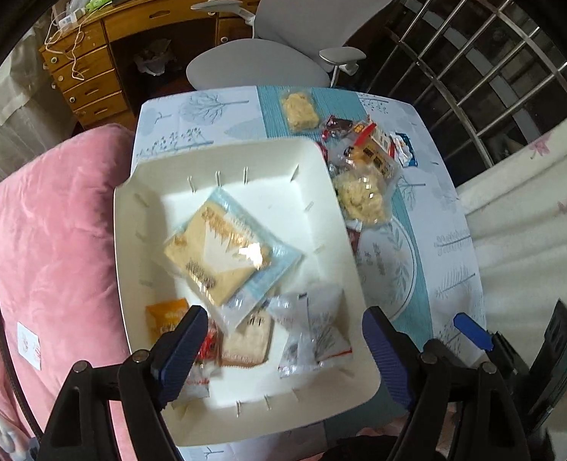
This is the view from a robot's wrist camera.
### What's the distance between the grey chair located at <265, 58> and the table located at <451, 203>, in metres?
0.779 m

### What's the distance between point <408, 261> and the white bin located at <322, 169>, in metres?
0.218 m

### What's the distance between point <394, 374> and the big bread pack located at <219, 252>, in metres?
0.227 m

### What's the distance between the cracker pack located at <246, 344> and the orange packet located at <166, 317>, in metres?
0.099 m

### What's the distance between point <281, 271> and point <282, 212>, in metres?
0.089 m

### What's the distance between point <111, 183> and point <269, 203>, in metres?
0.410 m

